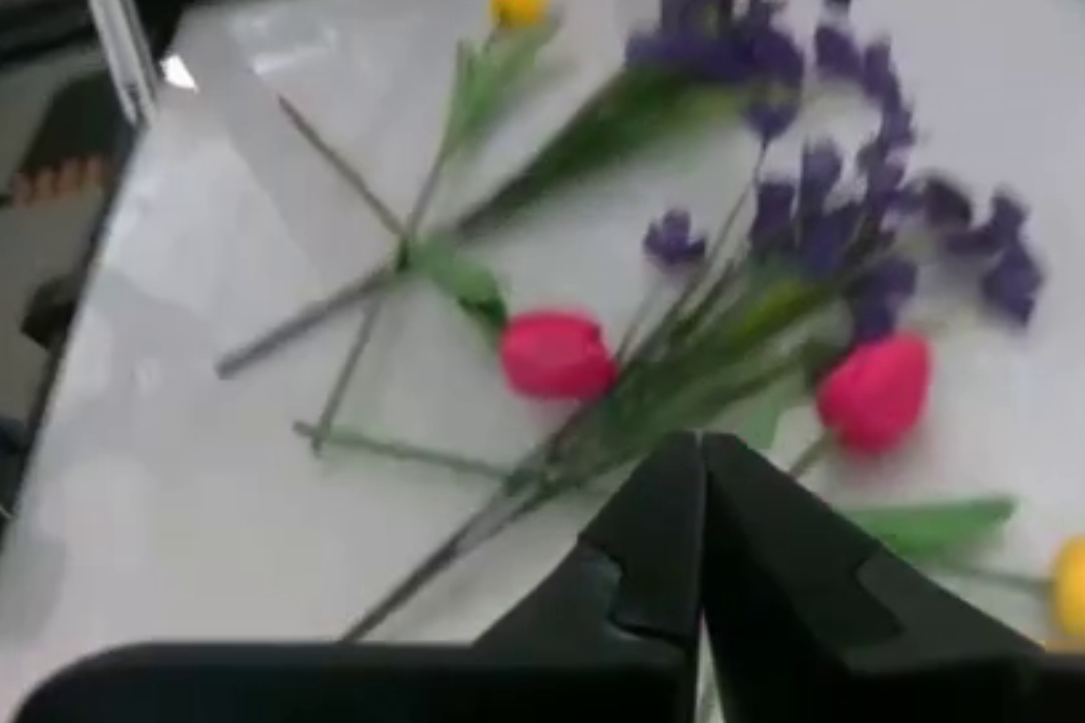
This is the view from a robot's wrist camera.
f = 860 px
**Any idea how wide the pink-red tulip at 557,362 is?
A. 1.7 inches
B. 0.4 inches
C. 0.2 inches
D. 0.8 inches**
A.

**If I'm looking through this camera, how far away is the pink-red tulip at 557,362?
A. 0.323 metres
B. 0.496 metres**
A.

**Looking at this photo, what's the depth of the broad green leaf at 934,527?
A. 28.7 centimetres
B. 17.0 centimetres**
A.

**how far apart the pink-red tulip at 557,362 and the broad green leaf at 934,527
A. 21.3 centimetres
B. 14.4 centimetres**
B.

